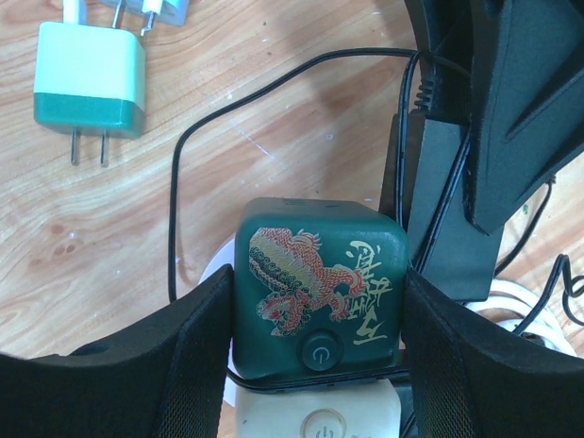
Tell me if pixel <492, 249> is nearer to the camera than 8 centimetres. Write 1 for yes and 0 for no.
0

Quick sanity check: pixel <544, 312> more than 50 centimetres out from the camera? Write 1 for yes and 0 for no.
0

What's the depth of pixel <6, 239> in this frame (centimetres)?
20.6 centimetres.

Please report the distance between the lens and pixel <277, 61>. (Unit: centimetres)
21.8 centimetres.

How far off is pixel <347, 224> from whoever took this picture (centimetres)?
13.0 centimetres.

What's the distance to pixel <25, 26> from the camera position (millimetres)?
205 millimetres.

